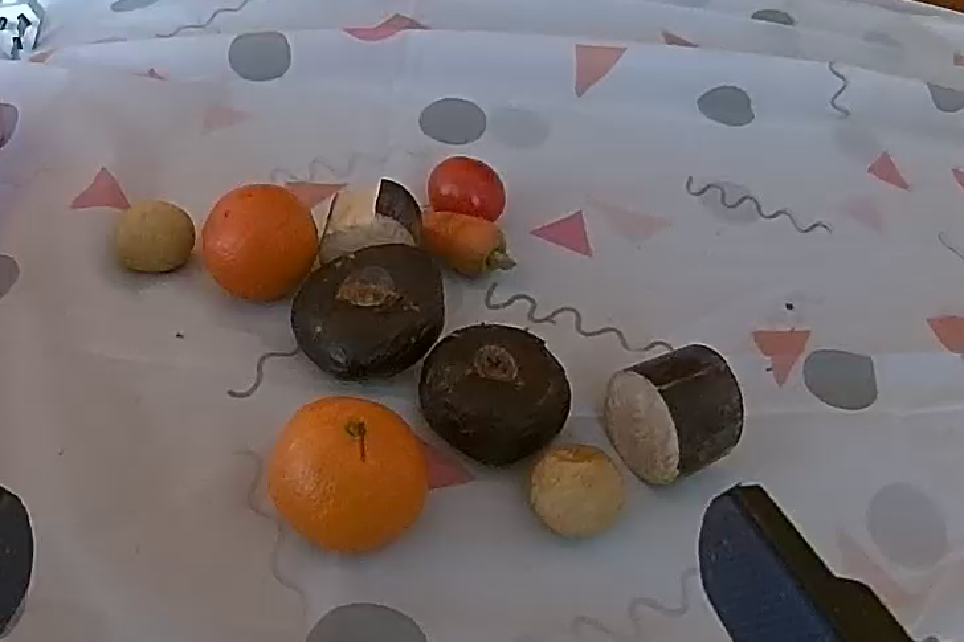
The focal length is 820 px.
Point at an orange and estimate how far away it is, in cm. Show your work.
Location: (348, 461)
Opposite edges: (269, 474), (425, 474)
Apparent span = 425 - 269 = 156 px
Actual span ≈ 3.9 cm
Distance from the camera = focal length · actual span / apparent span = 820 · 3.9 / 156 = 20.5 cm
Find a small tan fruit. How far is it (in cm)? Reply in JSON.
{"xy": [576, 485], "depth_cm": 19.9}
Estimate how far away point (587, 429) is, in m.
0.238
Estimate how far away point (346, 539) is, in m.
0.194
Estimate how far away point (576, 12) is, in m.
0.446
